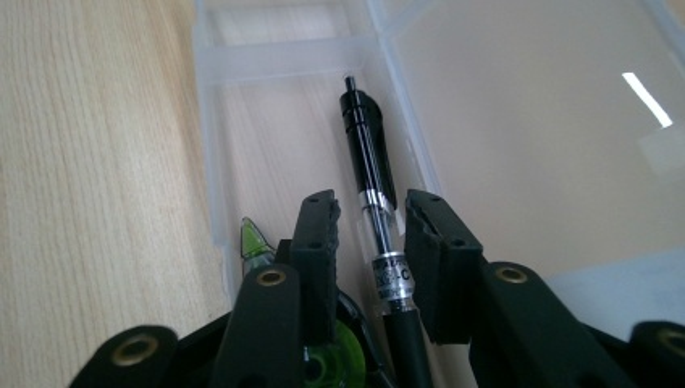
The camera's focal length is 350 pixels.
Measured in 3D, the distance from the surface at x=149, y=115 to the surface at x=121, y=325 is 7.9 cm.
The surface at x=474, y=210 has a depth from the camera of 14.3 cm.
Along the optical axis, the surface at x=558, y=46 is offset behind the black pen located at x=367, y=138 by 4.8 cm.
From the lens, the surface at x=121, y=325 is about 11.3 cm away.
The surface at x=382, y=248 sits 10.0 cm from the camera.
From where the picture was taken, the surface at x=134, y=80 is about 14.4 cm away.
